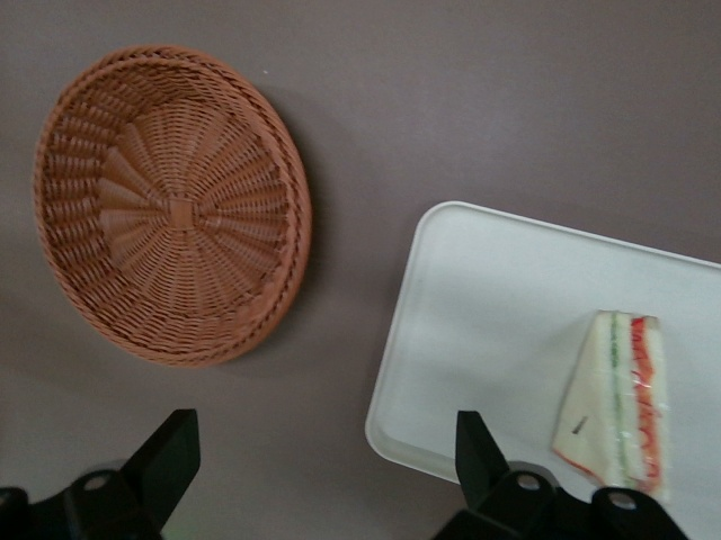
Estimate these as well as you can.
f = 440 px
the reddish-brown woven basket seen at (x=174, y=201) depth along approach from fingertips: 291 mm
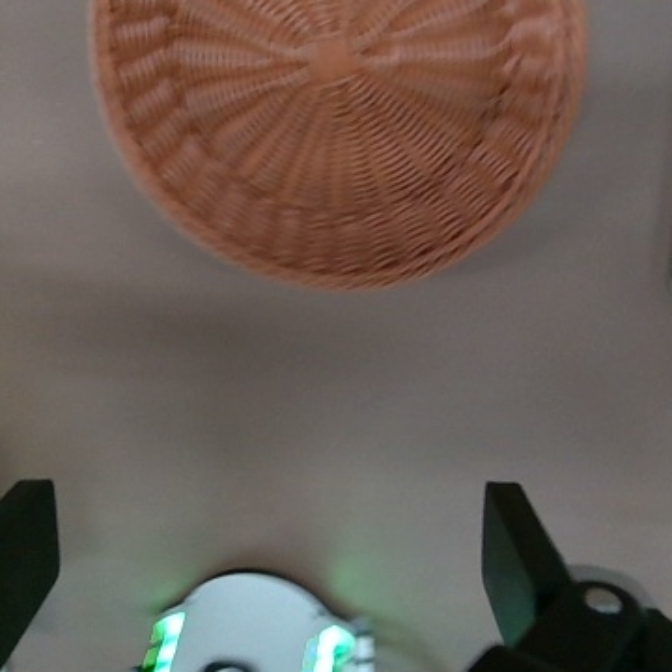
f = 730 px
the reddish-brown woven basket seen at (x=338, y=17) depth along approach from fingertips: 318 mm
